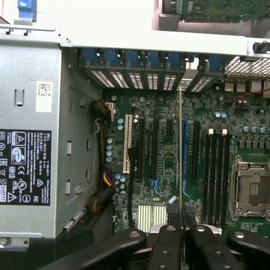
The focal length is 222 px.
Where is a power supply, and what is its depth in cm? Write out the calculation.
Pixel: (21, 168)
Opposite edges: (43, 41), (43, 244)
Size in pixels = 244 - 41 = 203 px
Actual size ≈ 17.2 cm
Distance = focal length × actual size / size in pixels = 222 × 17.2 / 203 = 18.8 cm
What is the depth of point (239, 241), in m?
0.091
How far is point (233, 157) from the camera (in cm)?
34.3
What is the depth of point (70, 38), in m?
0.182
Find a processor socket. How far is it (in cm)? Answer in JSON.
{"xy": [254, 188], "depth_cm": 34.3}
